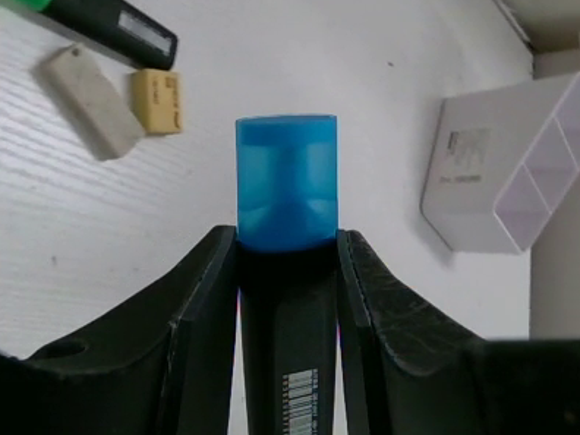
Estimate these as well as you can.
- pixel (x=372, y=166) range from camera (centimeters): 47.3
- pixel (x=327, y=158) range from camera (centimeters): 13.9
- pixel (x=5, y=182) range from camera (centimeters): 24.4
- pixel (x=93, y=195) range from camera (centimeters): 27.6
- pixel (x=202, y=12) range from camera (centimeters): 33.1
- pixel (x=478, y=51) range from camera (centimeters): 66.9
